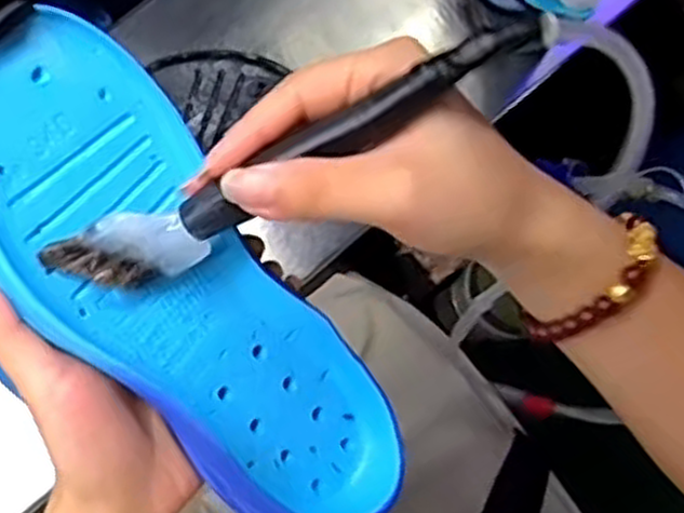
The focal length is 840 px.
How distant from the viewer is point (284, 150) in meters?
0.28

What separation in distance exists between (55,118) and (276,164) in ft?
0.29

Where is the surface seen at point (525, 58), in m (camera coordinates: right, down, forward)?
(0.135, -0.148, 0.657)

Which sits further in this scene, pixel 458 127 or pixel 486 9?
pixel 486 9

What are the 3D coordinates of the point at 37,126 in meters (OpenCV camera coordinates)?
(-0.108, -0.046, 0.286)

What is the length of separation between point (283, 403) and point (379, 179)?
0.12 meters

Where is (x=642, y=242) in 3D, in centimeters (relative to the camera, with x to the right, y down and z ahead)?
(10.2, -0.5, 31.0)

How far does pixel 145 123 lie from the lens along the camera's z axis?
0.31 m

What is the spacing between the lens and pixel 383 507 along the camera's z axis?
1.113ft

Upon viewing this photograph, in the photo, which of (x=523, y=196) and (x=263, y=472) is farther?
(x=263, y=472)

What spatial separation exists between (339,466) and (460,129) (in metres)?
0.16

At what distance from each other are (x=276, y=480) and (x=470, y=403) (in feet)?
0.94

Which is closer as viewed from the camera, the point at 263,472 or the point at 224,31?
the point at 263,472

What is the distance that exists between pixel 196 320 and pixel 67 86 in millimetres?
101

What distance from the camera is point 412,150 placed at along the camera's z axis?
0.886ft

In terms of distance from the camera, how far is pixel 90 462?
298mm

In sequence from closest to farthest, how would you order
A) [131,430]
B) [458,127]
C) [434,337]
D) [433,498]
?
1. [458,127]
2. [131,430]
3. [433,498]
4. [434,337]

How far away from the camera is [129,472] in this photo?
1.018ft

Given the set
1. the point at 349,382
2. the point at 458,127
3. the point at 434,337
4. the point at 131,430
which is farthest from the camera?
the point at 434,337

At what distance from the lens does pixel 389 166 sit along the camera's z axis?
0.27 m

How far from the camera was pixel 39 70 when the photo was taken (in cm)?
28.5

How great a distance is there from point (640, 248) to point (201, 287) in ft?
0.52

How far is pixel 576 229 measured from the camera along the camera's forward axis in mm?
301
